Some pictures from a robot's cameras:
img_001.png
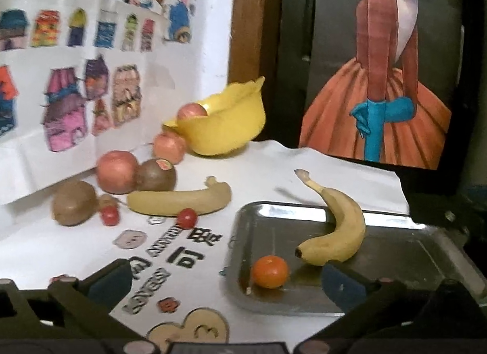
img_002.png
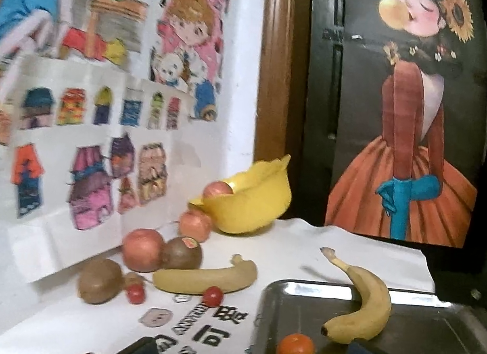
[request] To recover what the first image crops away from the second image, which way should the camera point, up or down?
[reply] up
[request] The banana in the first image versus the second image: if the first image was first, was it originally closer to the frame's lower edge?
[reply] no
